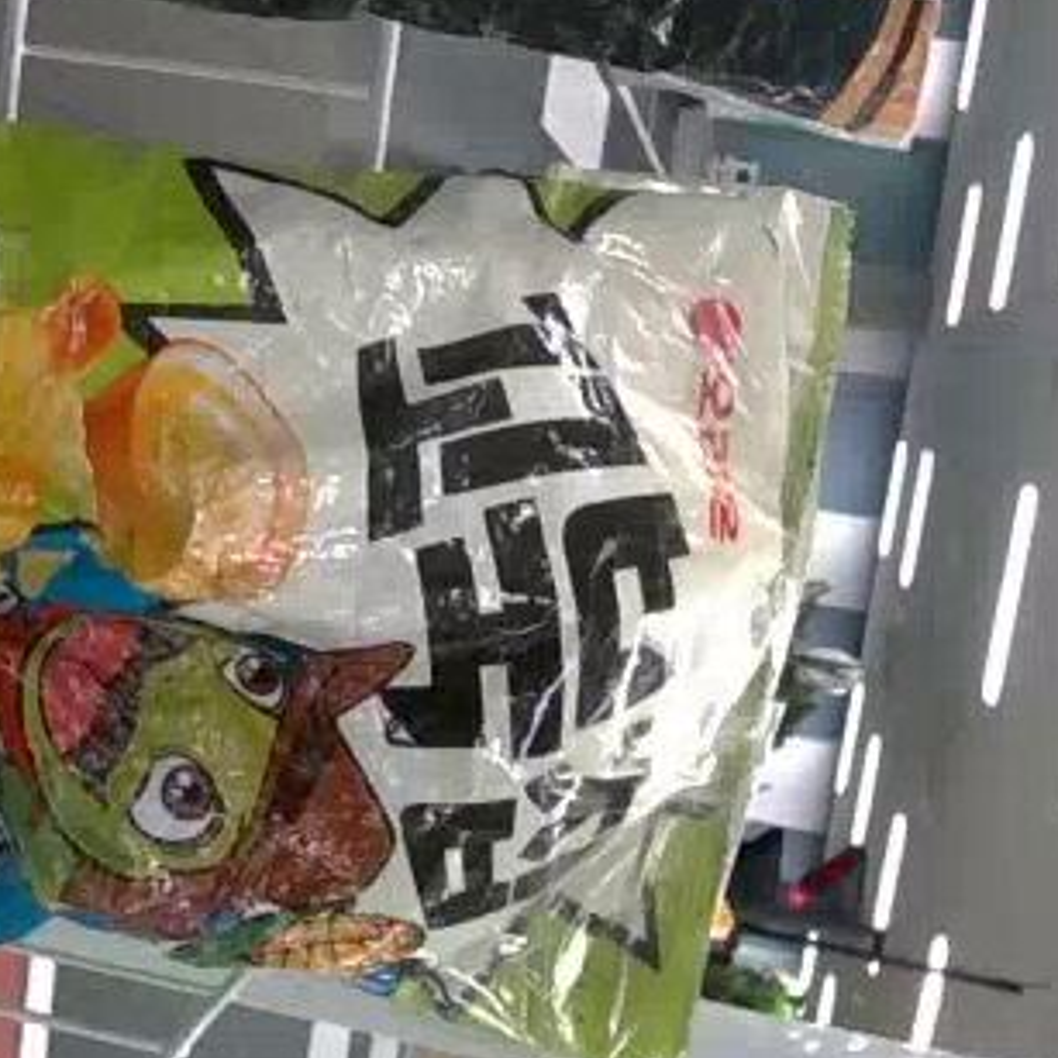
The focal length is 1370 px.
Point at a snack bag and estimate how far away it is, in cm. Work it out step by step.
Position in the image: (339, 529)
Opposite edges: (82, 913), (149, 151)
Apparent size = √((149 − 82)² + (913 − 151)²) = 765 px
Actual size ≈ 12.3 cm
Distance = focal length × actual size ÷ apparent size = 1370 × 12.3 ÷ 765 = 22.0 cm
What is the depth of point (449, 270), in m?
0.225
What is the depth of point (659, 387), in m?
0.234
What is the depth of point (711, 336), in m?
0.241
